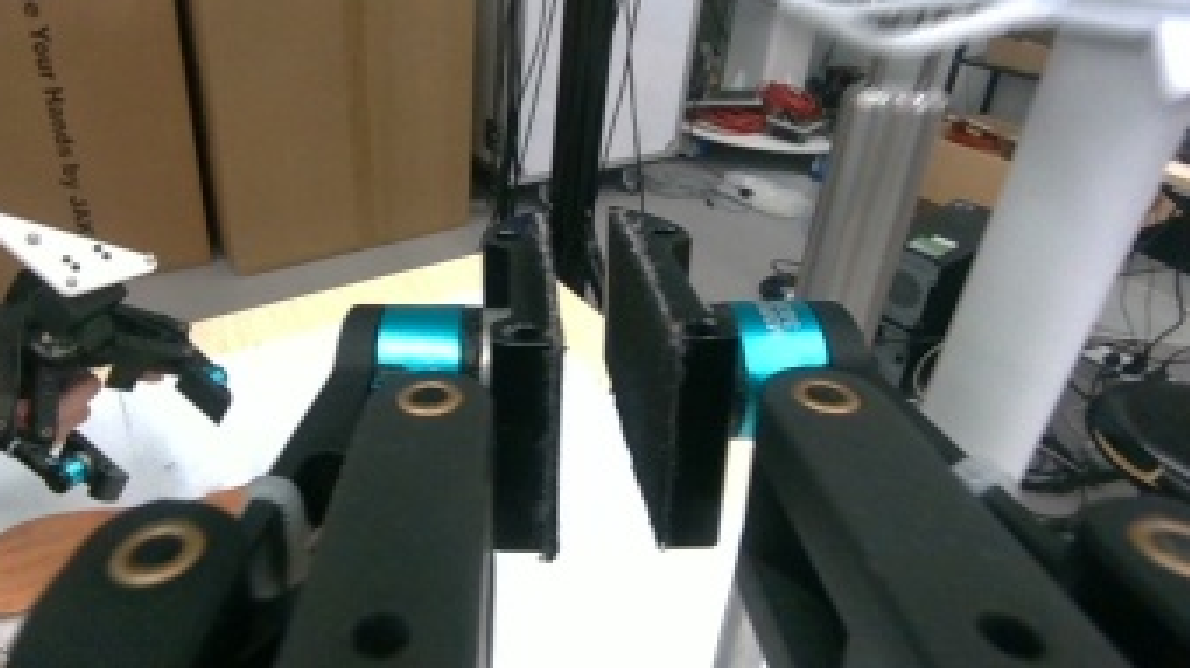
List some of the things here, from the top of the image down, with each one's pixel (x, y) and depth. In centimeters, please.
- brown cardboard box: [1027, 54], 280.9 cm
- brown cardboard box: [971, 159], 244.6 cm

